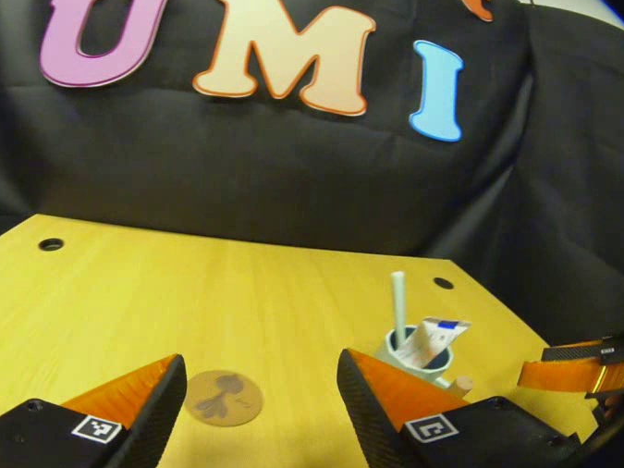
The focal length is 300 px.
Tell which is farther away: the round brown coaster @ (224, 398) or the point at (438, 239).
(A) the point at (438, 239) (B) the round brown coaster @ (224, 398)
(A)
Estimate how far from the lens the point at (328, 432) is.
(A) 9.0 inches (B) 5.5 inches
(A)
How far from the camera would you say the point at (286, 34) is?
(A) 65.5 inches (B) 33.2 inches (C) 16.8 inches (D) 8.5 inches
(C)
